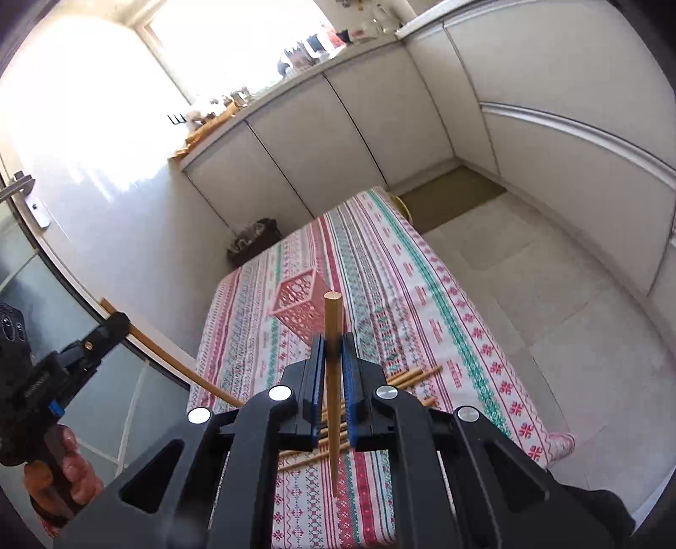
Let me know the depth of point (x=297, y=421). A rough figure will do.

7 cm

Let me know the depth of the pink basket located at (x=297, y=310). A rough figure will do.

35 cm

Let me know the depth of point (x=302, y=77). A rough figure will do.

85 cm

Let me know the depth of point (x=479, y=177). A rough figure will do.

103 cm

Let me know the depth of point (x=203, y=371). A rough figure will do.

52 cm

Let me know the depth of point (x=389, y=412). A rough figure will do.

7 cm

